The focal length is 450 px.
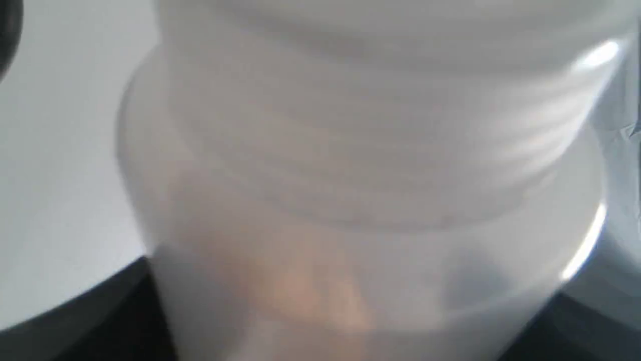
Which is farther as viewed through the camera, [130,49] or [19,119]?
[130,49]

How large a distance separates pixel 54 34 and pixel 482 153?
0.278 metres

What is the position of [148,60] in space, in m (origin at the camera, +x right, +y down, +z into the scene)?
(-0.123, -0.078, 0.322)

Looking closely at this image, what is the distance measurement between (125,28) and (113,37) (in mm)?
14

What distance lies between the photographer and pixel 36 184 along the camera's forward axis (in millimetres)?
248

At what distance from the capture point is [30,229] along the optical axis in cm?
24.4

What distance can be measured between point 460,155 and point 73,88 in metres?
0.249

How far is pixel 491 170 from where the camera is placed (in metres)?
0.312

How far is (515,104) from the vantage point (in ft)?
1.042

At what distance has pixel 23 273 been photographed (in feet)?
0.787

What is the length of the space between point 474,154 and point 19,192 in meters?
0.275

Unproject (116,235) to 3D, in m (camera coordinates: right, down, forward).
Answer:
(-0.133, 0.043, 0.294)

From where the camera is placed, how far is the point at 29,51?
247 millimetres

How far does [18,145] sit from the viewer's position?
0.240 meters

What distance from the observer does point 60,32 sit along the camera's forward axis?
10.39 inches

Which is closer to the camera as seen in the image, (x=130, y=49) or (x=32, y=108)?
(x=32, y=108)
